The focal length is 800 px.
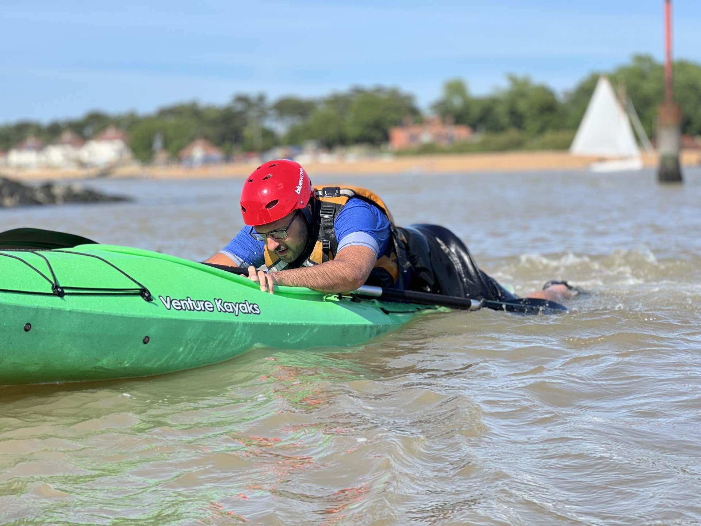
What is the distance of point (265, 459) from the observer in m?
3.10

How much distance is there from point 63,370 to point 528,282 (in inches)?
201

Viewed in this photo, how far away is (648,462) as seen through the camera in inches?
116

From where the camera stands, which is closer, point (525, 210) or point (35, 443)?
point (35, 443)

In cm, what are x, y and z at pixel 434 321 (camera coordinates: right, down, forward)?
(58, 41, 557)

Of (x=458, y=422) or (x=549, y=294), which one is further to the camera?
(x=549, y=294)

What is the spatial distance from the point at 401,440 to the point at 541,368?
1384 mm

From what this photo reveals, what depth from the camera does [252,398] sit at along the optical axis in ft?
12.8

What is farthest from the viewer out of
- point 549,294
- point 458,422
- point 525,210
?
point 525,210

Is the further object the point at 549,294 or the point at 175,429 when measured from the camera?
the point at 549,294

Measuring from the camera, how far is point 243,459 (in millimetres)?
3102

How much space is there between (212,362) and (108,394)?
0.65 metres

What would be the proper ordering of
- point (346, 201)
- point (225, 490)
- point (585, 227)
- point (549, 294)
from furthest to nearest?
point (585, 227) > point (549, 294) > point (346, 201) > point (225, 490)

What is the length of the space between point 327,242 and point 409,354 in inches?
32.7

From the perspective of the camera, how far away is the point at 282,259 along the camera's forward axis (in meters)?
4.73

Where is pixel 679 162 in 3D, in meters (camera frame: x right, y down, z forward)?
(11.80, -3.61, 28.81)

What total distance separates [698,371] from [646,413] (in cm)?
82

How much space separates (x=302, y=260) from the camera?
15.7ft

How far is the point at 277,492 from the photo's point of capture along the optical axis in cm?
279

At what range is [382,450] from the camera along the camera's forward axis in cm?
312

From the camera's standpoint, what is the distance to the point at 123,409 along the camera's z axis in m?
3.74

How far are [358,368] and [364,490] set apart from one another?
5.45 feet

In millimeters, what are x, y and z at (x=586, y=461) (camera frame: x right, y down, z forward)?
(879, 740, 2992)
